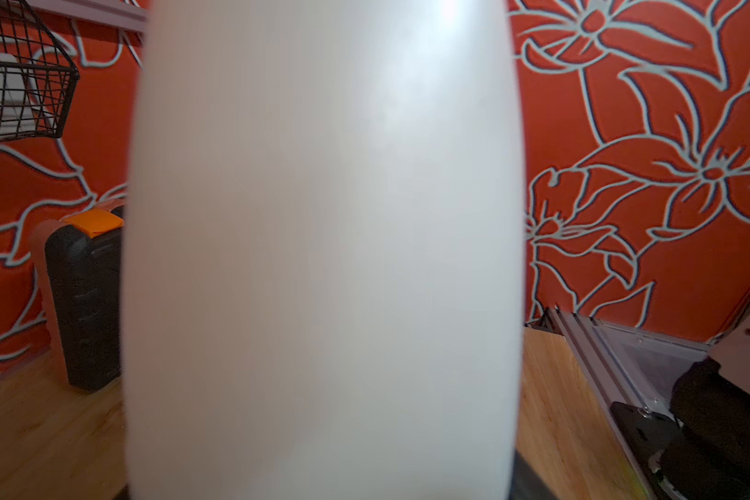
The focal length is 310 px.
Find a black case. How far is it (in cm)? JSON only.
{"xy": [87, 303], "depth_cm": 29.8}
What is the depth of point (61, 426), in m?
0.317
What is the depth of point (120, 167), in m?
0.491
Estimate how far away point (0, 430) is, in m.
0.308
